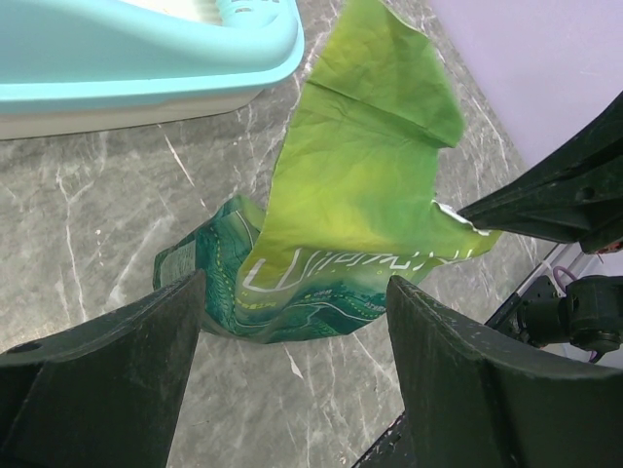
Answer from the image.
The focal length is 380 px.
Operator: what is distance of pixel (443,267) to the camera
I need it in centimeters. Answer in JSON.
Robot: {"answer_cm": 52.9}
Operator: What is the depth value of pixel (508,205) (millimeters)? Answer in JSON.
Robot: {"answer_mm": 240}
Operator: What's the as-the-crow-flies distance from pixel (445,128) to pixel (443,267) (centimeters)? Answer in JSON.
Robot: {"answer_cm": 36.6}
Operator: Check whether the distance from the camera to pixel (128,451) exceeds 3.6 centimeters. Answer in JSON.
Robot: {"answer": true}
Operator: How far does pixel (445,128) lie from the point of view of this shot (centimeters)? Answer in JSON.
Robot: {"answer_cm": 19.7}
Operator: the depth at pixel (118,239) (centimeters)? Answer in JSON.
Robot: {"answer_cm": 34.8}
